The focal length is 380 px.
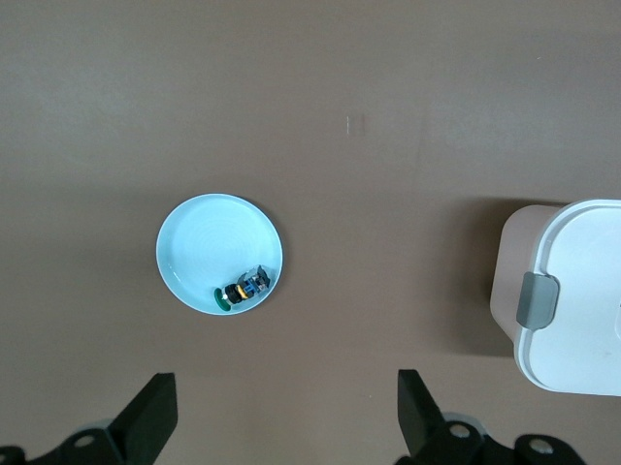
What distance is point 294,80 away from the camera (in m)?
0.517

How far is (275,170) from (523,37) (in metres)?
0.384

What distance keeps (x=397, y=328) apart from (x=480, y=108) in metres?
0.351

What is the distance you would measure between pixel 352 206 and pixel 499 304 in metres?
0.252

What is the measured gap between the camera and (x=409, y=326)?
598mm

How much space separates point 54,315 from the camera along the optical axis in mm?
595

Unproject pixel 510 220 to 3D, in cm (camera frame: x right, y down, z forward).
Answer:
(28.5, -2.4, 53.9)

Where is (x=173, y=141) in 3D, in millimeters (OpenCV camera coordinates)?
(-201, -136, 536)

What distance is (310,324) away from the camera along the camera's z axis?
598 mm

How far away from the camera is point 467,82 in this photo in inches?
20.34

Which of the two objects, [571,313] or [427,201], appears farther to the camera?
[427,201]

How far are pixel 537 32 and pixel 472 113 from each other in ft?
0.431

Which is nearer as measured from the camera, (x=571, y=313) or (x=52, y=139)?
(x=571, y=313)

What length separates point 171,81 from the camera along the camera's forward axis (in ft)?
1.698

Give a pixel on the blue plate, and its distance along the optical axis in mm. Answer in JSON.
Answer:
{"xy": [198, 242], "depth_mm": 569}

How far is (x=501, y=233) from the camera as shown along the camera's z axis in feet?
1.848

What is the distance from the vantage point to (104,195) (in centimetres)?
55.3

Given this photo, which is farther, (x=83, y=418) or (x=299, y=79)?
(x=83, y=418)
